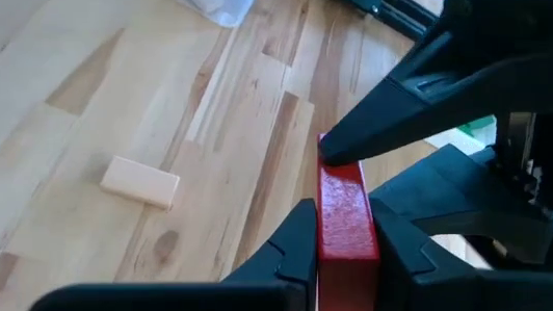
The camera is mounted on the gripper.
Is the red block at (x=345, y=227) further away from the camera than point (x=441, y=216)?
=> no
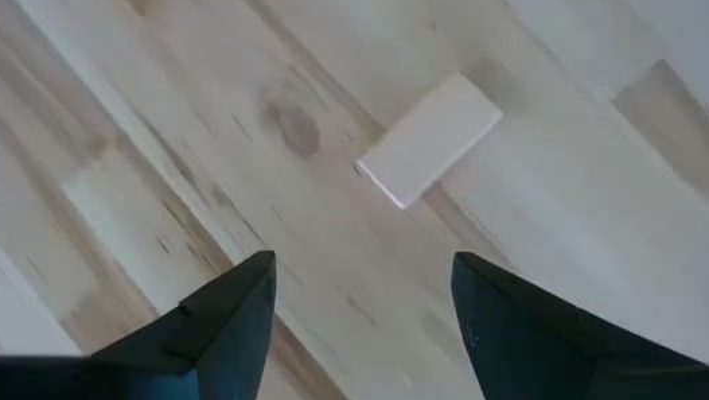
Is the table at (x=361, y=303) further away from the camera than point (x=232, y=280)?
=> yes
